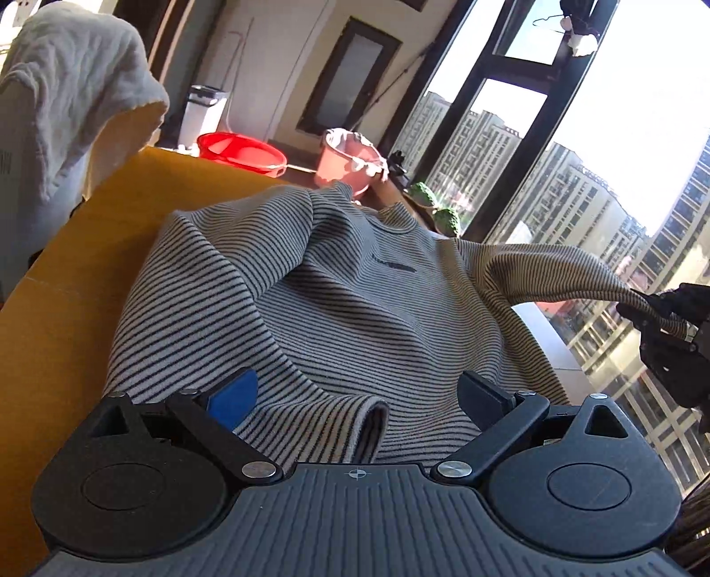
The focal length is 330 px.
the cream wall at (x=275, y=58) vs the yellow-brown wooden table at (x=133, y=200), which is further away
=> the cream wall
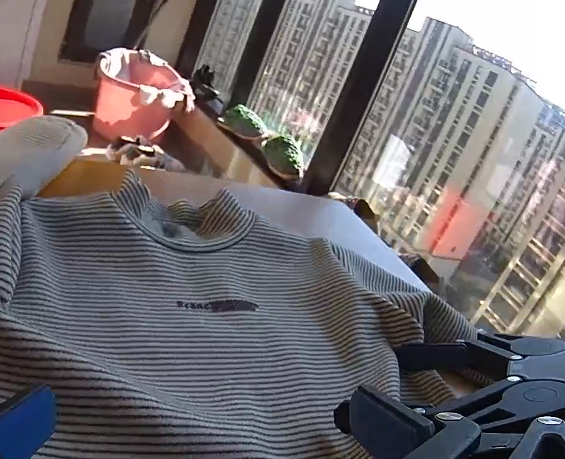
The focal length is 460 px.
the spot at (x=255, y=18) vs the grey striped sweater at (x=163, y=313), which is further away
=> the spot at (x=255, y=18)
